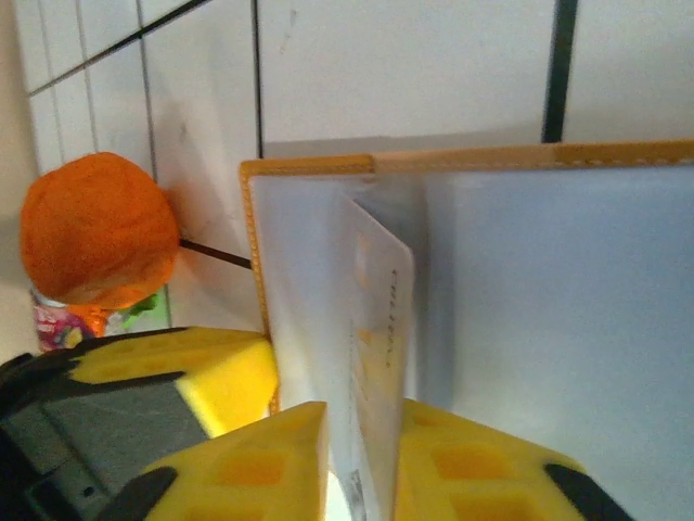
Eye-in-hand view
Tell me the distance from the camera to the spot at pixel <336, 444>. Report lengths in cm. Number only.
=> 12.5
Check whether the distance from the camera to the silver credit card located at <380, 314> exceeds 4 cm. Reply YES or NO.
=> YES.
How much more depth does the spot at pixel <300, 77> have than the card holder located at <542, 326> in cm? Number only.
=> 4.9
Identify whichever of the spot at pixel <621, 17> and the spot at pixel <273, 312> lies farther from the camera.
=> spot at pixel <273, 312>
